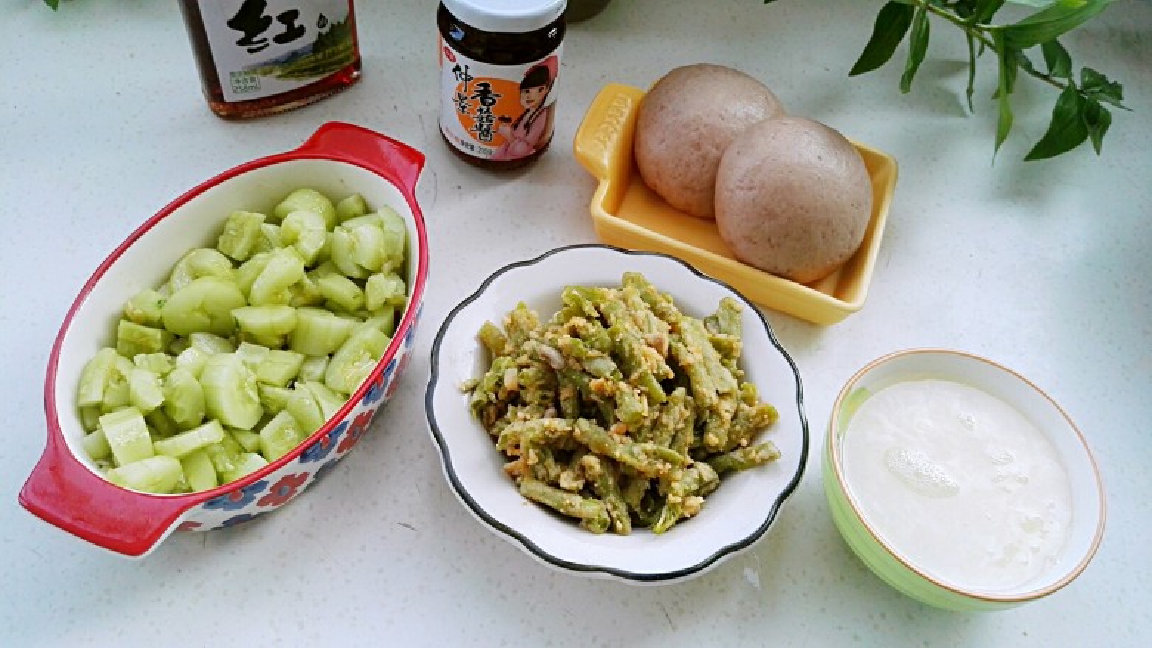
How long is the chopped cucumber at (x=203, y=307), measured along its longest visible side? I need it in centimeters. Around 3.6 centimetres
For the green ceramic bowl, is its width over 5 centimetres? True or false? True
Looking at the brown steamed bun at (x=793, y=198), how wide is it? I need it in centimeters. Around 7.9 centimetres
